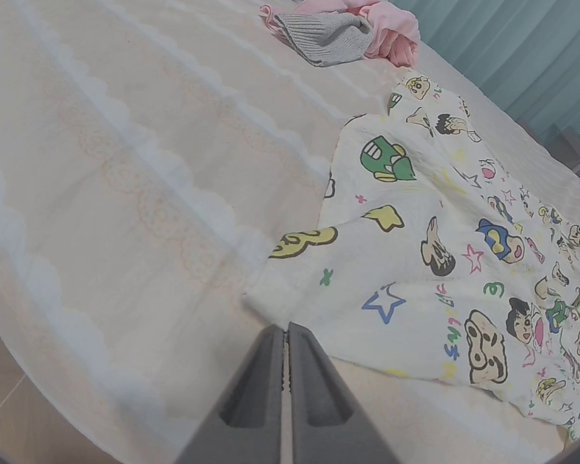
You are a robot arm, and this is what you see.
[request] how far away is the spot at (461, 60) from the camera in this shot
Answer in a sentence.
[reply] That's 106.1 cm.
[request] Need the farther of the spot at (298, 50) and the spot at (58, 252) from the camera. Answer in a sentence.
[reply] It would be the spot at (298, 50).
[request] Which is at a greater distance from the camera, the spot at (379, 273) or the spot at (142, 72)? Answer in a sentence.
[reply] The spot at (142, 72) is more distant.
[request] Give the depth of the spot at (109, 190) relative to the camera. Answer in a sentence.
[reply] It's roughly 10.0 cm from the lens.
[request] The spot at (112, 273) — depth? Tell me briefly.
[reply] Maybe 8.9 cm.
